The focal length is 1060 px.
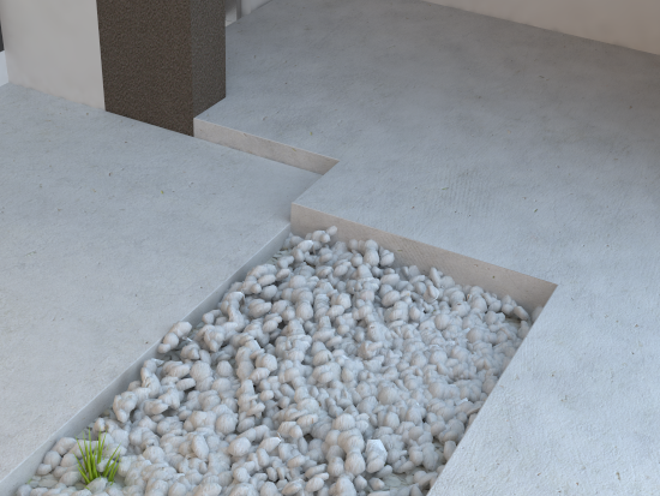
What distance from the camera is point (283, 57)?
3.49 metres

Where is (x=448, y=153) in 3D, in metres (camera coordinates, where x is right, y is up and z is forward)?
(0.33, 0.26, 2.97)

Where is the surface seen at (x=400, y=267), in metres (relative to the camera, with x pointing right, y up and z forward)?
(0.17, -0.05, 2.63)

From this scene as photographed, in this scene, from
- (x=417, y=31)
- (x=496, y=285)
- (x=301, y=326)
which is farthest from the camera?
(x=417, y=31)

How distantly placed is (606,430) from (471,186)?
3.18 ft

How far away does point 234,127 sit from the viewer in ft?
9.95

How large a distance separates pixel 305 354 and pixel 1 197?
3.21 feet

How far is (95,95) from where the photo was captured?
3.21m

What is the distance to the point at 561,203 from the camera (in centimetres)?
276

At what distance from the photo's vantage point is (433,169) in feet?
9.46

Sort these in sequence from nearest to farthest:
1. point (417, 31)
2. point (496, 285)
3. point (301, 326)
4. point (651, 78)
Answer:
point (301, 326), point (496, 285), point (651, 78), point (417, 31)

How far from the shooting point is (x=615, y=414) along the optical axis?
2049 mm

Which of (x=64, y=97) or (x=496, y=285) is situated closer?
(x=496, y=285)

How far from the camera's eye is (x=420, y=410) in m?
2.14

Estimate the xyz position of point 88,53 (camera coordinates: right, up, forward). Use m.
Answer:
(-0.70, 0.56, 3.15)

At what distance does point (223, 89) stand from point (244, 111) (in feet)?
0.36

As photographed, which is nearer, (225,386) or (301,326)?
(225,386)

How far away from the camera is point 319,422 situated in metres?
2.10

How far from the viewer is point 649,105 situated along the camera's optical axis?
333 cm

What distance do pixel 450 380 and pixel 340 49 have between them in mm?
1618

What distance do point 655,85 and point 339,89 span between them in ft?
3.44

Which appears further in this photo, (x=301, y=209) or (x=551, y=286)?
(x=301, y=209)

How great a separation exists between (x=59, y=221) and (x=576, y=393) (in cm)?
135
